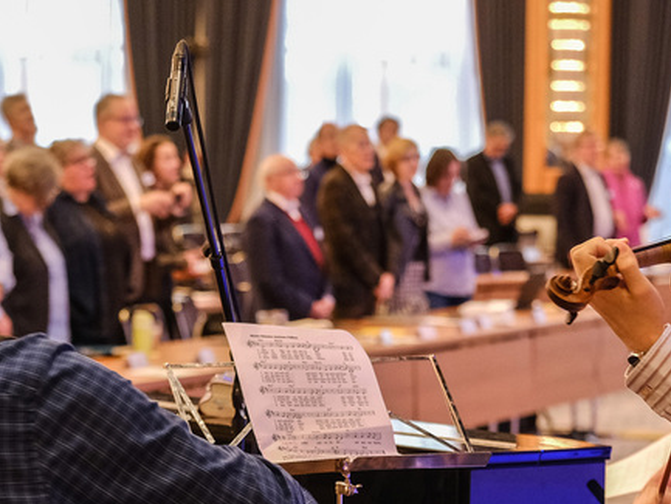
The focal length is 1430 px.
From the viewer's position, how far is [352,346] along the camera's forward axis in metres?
1.91

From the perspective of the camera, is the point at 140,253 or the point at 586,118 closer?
the point at 140,253

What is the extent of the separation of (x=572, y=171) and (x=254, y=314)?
3.51 metres

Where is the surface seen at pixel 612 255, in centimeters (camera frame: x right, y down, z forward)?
(27, 0, 141)

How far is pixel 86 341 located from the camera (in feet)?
19.3

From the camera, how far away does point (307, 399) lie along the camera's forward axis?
5.86ft

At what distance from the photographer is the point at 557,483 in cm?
228

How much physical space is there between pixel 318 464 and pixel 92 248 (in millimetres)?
4231

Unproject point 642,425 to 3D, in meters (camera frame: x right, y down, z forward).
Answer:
(1.63, 0.92, 7.57)

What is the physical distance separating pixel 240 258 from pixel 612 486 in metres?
5.73

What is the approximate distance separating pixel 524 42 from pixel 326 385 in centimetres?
1049

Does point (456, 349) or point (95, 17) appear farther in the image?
point (95, 17)

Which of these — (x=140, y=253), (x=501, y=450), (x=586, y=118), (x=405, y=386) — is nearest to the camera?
(x=501, y=450)

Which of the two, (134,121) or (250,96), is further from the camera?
(250,96)

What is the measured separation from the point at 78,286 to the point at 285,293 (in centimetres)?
104

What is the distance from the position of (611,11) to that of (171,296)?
667cm

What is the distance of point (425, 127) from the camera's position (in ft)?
41.6

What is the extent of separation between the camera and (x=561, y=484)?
228 centimetres

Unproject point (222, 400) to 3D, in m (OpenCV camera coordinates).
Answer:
(-0.18, 0.24, 2.28)

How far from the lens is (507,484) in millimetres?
2228

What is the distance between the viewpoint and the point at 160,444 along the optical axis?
1.38m

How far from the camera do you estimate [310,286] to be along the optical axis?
6.58 meters

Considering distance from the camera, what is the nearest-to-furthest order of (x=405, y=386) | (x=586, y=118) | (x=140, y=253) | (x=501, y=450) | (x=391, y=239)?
(x=501, y=450)
(x=405, y=386)
(x=140, y=253)
(x=391, y=239)
(x=586, y=118)
